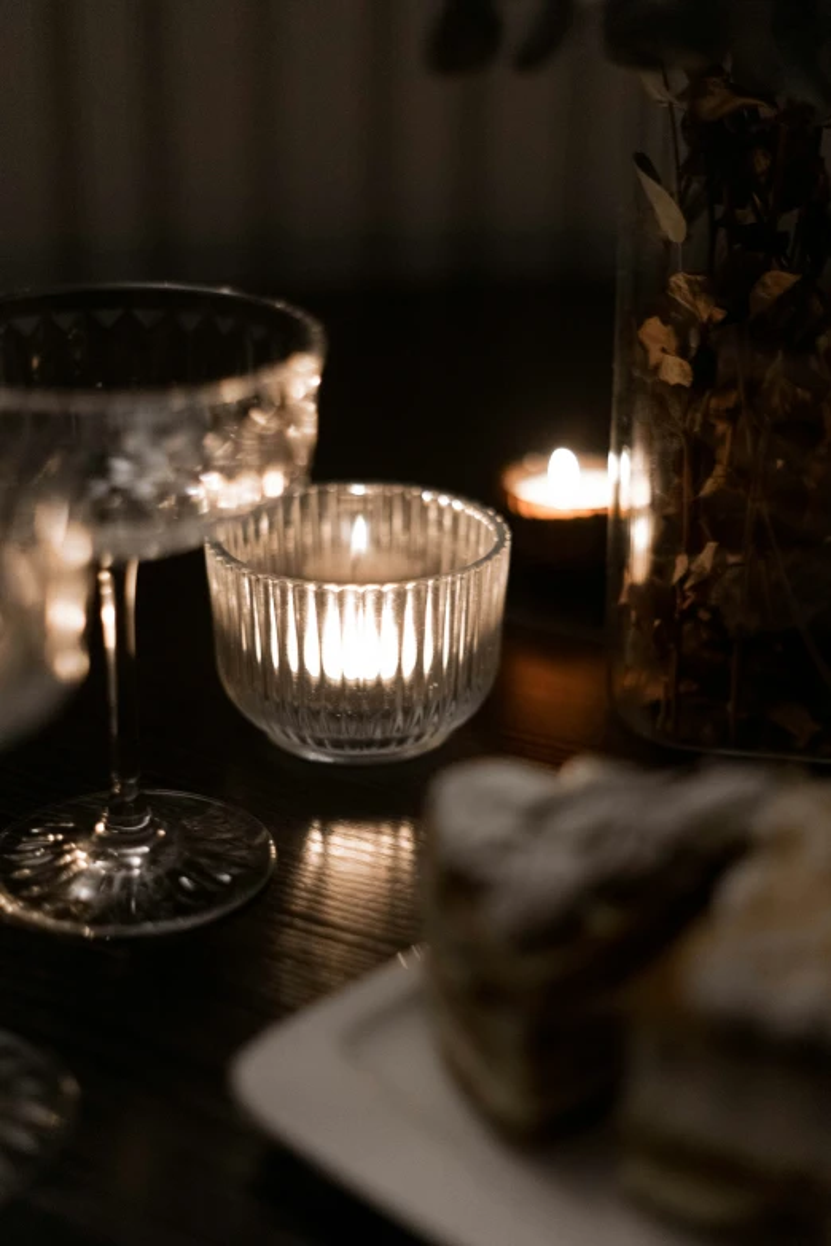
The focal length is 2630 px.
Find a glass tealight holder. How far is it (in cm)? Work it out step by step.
Position in the image: (360, 618)
Endpoints: (217, 643), (503, 592)
Apparent span = sqrt((503 - 217)**2 + (643 - 592)**2) = 291 px
True span ~ 8.0 cm
Depth = focal length * true span / apparent span = 2630 * 8.0 / 291 = 72.3 cm
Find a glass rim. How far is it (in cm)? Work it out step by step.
Position in the image: (365, 490)
Endpoints: (206, 545), (508, 529)
Apparent span = sqrt((508 - 206)**2 + (545 - 529)**2) = 302 px
True span ~ 8.6 cm
Depth = focal length * true span / apparent span = 2630 * 8.6 / 302 = 74.9 cm
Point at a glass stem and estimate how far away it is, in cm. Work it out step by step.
Position in the image: (121, 699)
Endpoints: (118, 565), (131, 839)
Apparent span = sqrt((131 - 118)**2 + (839 - 565)**2) = 274 px
True span ~ 7.3 cm
Depth = focal length * true span / apparent span = 2630 * 7.3 / 274 = 70.1 cm
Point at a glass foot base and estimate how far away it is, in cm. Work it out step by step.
Position in the image: (355, 751)
Endpoints: (269, 739), (440, 747)
Apparent span = sqrt((440 - 269)**2 + (747 - 739)**2) = 171 px
True span ~ 4.7 cm
Depth = focal length * true span / apparent span = 2630 * 4.7 / 171 = 72.3 cm
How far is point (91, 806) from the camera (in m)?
0.715
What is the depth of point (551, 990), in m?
0.547
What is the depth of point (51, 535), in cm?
60.7
